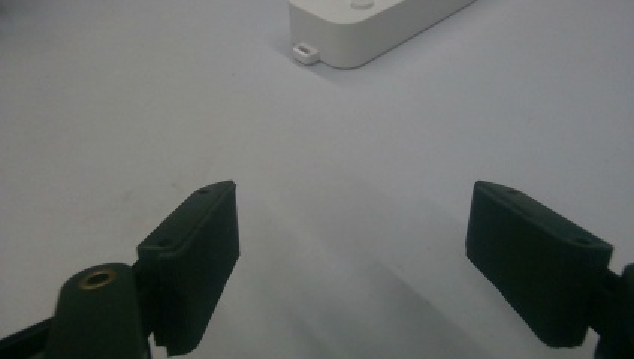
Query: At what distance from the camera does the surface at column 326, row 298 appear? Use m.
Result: 0.121 meters.
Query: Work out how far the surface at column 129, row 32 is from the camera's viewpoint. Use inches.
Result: It's roughly 10.7 inches from the lens.
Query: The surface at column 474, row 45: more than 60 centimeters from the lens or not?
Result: nope
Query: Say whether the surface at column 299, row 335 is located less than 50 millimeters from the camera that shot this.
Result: nope
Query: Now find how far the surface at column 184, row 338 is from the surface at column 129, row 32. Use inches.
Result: They're about 11.4 inches apart.
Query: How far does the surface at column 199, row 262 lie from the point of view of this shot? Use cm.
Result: About 7.0 centimeters.
